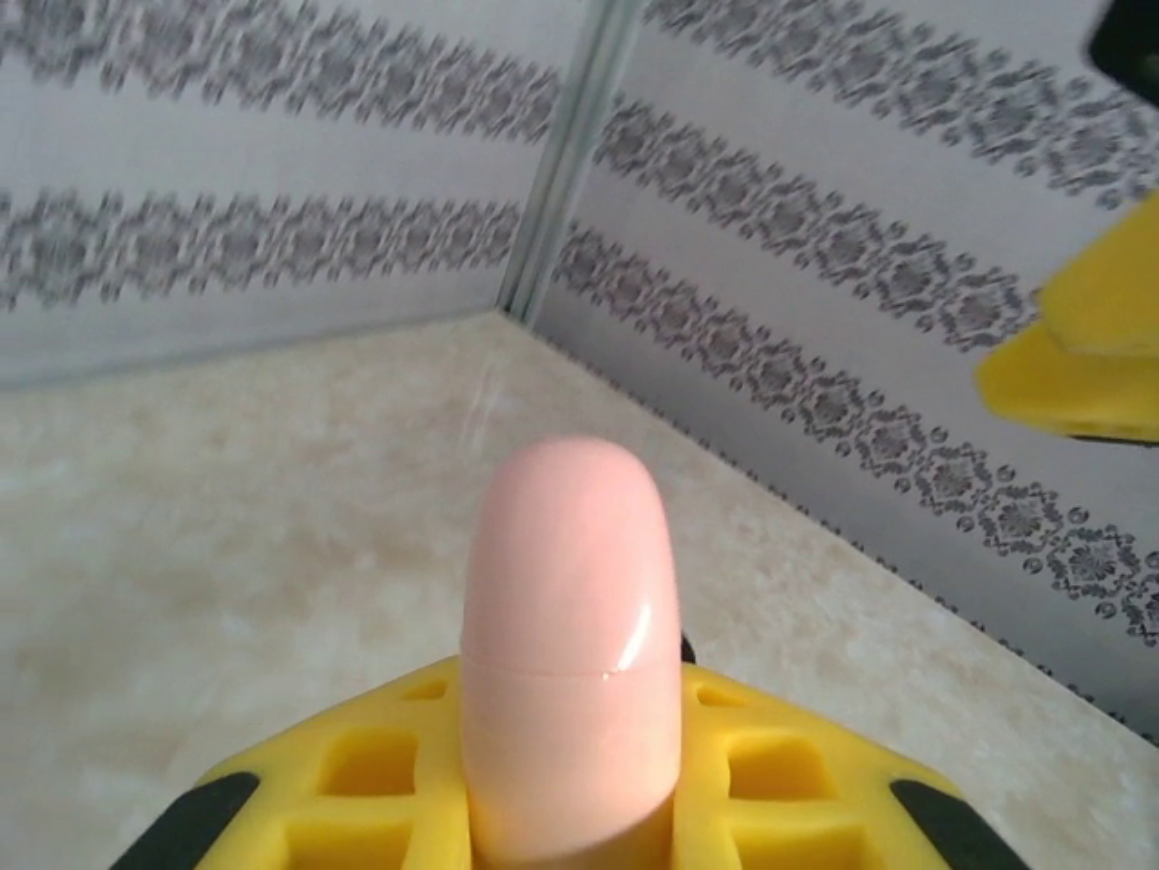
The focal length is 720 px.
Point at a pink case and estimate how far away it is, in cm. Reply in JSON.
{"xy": [571, 635], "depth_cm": 5.9}
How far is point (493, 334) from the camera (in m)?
0.711
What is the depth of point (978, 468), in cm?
59.8
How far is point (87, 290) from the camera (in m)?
0.452
